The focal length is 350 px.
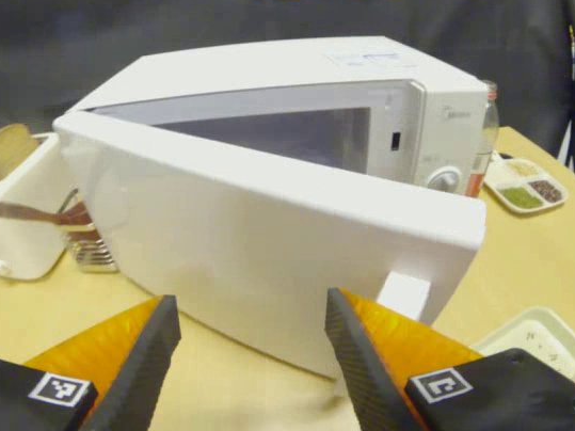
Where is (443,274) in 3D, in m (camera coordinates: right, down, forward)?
(0.077, 0.036, 0.155)

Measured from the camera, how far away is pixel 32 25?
1.495 feet

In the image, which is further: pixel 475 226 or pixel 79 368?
pixel 475 226

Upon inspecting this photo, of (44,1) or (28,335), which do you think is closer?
(28,335)

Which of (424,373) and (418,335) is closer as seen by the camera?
(424,373)

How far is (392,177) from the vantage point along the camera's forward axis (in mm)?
370

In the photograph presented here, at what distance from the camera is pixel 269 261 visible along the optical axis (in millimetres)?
213

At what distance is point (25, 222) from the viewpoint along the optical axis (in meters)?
0.378

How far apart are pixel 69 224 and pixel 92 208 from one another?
9.5cm

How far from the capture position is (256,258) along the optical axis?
21.8 cm

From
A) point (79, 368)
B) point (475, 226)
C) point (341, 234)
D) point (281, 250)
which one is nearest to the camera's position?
point (79, 368)

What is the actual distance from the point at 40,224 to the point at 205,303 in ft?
1.004

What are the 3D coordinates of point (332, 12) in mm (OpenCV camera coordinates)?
(116, -507, 631)

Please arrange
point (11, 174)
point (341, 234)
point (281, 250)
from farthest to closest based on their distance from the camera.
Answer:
point (11, 174) > point (281, 250) > point (341, 234)

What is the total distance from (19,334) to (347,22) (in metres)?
0.920

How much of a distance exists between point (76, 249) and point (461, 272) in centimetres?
47.2

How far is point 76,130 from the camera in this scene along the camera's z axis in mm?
249

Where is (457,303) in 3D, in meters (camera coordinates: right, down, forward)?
(0.220, 0.139, 0.391)

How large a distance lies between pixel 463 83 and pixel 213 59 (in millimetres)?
320

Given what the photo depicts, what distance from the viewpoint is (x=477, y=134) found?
0.317 metres

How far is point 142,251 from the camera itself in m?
0.323

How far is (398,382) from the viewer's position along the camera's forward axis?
0.290 feet

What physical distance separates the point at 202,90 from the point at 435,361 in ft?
0.973
